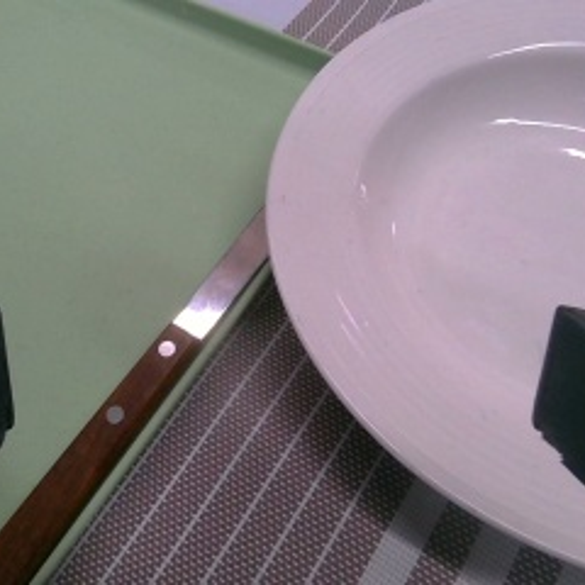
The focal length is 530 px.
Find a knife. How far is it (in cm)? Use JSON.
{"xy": [10, 559], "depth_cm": 15.4}
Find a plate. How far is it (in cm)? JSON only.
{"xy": [503, 179], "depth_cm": 20.3}
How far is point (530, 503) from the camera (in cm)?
13.3
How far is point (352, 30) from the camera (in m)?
0.258
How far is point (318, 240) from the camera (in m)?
0.174
